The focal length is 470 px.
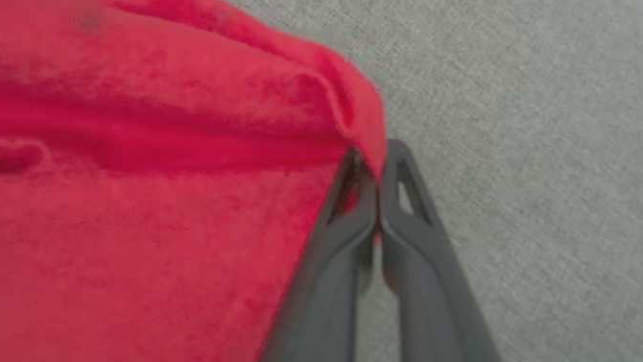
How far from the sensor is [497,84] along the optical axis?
0.600 feet

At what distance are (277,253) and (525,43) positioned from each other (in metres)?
0.14

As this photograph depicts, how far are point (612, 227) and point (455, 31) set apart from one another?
0.10 metres

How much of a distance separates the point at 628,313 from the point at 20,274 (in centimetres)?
20.9

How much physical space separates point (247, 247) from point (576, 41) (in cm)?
16.7

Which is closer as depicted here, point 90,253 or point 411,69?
point 90,253

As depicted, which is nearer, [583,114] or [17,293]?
[17,293]

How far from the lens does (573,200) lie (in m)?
0.18

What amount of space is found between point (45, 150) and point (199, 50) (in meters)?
0.06

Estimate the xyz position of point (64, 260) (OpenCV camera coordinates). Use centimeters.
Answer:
(-7.2, 2.2, 14.3)

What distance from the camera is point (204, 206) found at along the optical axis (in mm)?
161

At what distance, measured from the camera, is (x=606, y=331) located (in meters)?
0.17

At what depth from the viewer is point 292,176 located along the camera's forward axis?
165mm

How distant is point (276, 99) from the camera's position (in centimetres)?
14.7

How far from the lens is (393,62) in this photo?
0.575 ft

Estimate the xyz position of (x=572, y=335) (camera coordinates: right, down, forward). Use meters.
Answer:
(0.093, 0.058, 0.171)

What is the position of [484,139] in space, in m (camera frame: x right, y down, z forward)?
(0.063, -0.016, 0.177)

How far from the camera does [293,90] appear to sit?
14.6 cm

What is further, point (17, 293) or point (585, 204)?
point (585, 204)

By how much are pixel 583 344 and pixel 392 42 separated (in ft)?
0.44

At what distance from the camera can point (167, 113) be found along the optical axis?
5.86 inches
